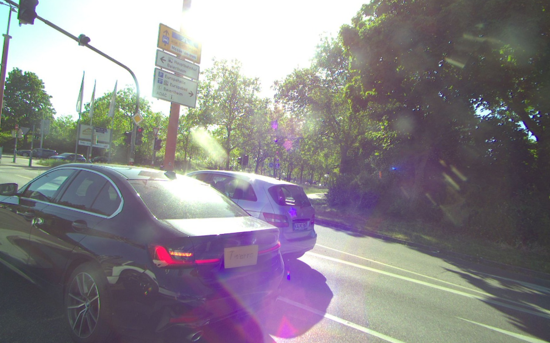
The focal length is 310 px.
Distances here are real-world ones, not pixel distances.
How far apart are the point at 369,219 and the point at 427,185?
11.8ft

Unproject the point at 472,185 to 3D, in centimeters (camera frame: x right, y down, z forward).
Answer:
(833, 57, 1292)

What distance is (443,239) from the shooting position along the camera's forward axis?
11258mm

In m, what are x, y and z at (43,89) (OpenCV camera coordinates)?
(-43.56, -14.80, 59.07)

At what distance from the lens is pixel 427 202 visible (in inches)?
555

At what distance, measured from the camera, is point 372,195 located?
50.1 ft

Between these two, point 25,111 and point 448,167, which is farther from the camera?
point 25,111

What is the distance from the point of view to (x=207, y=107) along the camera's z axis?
114ft

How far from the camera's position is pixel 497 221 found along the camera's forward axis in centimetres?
1106

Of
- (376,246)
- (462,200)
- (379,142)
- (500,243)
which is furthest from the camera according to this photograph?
(379,142)

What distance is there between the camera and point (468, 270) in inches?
297

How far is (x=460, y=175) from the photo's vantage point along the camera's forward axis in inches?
684

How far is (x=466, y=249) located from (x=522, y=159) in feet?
20.3

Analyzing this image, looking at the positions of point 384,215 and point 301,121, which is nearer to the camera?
point 384,215

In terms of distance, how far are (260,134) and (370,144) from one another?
1956 centimetres

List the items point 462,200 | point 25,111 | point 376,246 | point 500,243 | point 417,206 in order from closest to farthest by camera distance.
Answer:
point 376,246, point 500,243, point 462,200, point 417,206, point 25,111

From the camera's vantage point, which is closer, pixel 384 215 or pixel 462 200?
pixel 462 200

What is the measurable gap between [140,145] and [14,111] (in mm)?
53101

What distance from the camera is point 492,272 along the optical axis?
781 cm

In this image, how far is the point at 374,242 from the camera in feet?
33.6

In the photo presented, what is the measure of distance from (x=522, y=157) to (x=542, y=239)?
4.23m

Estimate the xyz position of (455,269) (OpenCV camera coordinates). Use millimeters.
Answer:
(4584, 2386, 7686)

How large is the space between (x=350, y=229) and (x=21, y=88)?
63.3 metres
